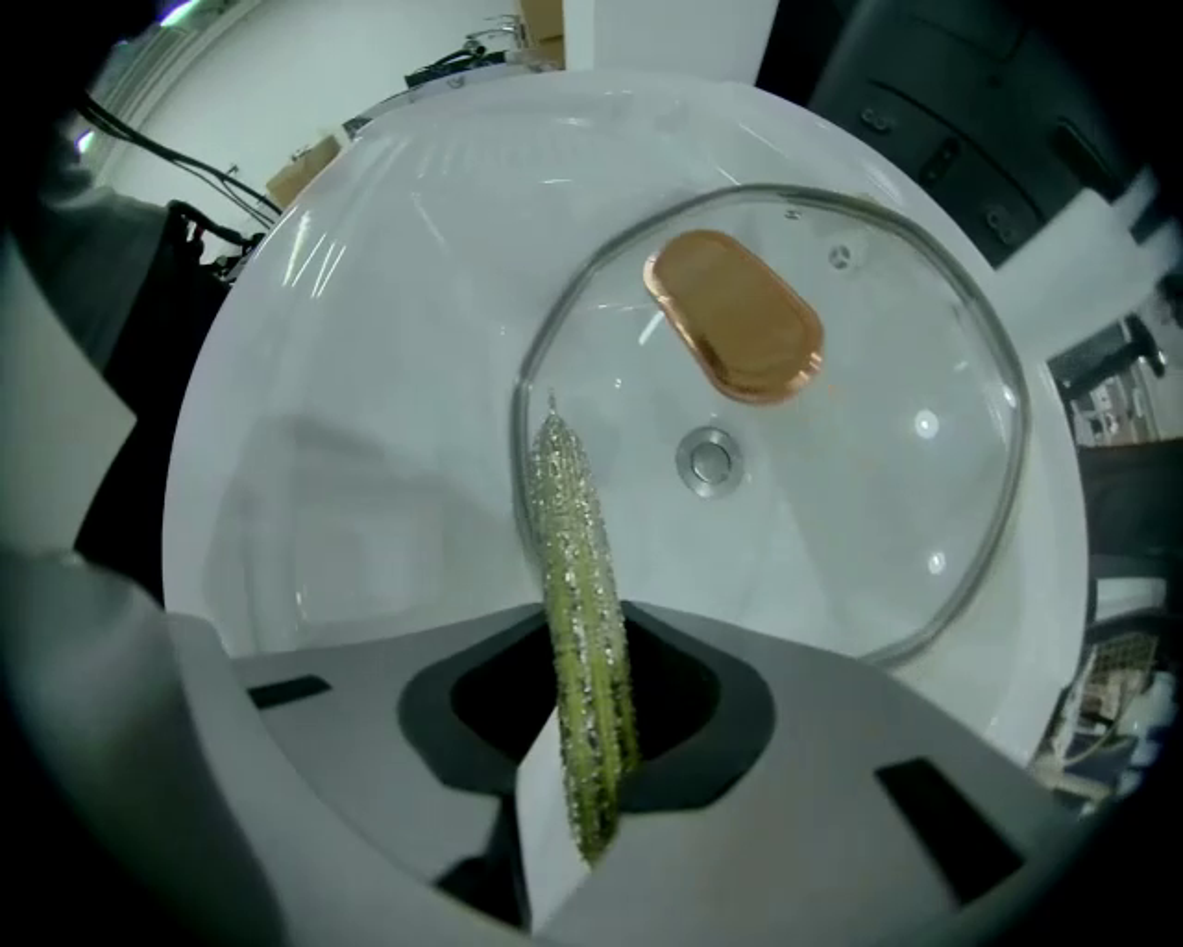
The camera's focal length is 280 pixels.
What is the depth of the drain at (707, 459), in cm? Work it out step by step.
Actual size: about 5.9 cm
Opposite edges: (699, 428), (718, 495)
Apparent size = sqrt((718 - 699)^2 + (495 - 428)^2) = 70 px
Distance from the camera = focal length * actual size / apparent size = 280 * 5.9 / 70 = 23.6 cm
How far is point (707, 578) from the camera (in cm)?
22.1
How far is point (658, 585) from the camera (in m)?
0.225
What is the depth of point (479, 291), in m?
0.192
